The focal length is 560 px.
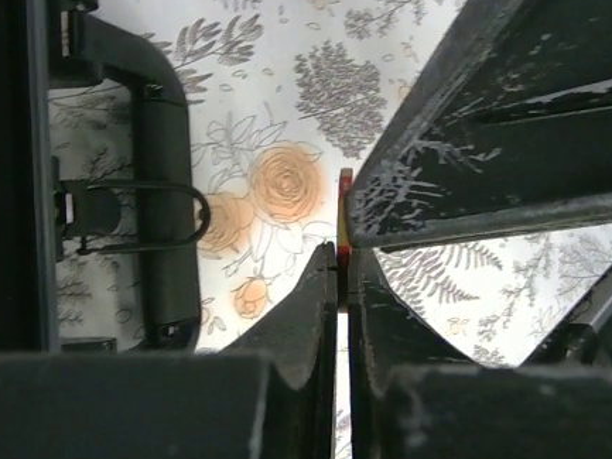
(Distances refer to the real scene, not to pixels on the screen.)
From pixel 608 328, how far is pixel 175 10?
37.5 centimetres

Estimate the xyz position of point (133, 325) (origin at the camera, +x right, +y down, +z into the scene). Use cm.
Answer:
(-7.0, 3.9, 23.5)

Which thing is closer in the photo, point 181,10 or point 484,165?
point 484,165

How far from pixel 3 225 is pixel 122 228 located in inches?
2.29

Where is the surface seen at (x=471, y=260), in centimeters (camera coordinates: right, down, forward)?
(10.4, 1.9, 34.2)

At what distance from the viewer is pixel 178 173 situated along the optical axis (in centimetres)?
22.6

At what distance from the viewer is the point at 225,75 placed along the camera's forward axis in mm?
259

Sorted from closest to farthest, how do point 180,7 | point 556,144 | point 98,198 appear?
point 556,144, point 98,198, point 180,7

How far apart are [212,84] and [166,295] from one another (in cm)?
10.0

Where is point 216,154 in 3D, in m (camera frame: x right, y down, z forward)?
(-0.040, -0.035, 0.257)

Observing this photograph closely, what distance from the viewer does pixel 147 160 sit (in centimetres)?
21.9

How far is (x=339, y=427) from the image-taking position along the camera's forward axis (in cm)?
9.2

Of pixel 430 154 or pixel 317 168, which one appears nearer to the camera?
pixel 430 154

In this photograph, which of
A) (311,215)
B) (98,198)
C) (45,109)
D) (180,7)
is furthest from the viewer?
(311,215)

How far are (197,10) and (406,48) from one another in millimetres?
129

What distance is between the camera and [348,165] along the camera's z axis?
0.965 feet

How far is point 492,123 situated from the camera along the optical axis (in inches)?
4.27

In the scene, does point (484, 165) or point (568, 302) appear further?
point (568, 302)

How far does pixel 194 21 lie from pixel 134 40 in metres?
0.050

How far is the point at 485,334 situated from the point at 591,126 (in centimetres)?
26.5

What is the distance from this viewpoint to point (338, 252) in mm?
136

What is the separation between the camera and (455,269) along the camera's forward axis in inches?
13.18

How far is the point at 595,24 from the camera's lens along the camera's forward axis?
0.103 metres
